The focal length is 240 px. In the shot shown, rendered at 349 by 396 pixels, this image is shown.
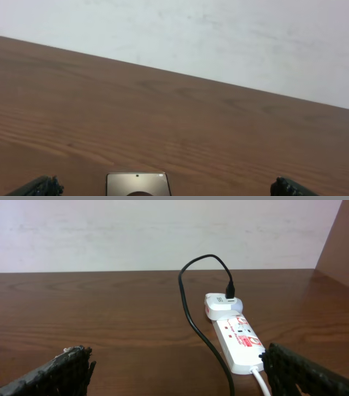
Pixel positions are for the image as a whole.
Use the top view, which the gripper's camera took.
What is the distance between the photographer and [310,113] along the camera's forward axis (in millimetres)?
592

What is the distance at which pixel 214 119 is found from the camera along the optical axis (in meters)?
0.468

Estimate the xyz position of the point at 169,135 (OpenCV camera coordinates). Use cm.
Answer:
(-0.8, 6.3, 39.2)

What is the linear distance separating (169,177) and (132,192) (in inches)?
2.39

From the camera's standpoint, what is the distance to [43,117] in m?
0.360

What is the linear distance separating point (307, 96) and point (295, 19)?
22.1cm

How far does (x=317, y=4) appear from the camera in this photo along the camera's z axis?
0.549m

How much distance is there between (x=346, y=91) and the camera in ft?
2.149

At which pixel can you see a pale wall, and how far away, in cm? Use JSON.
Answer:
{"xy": [223, 26], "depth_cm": 57.1}

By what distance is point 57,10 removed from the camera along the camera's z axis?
1.800 feet

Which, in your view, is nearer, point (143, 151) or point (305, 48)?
point (143, 151)

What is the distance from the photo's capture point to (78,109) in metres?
0.397

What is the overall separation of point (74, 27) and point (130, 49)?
0.143 metres

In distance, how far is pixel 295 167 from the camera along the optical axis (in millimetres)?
393

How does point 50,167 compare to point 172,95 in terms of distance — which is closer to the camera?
point 50,167

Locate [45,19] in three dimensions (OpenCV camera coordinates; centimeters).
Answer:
(-30.8, -18.8, 55.8)

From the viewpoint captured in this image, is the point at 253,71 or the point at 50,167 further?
the point at 253,71

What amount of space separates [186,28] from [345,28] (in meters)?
0.373
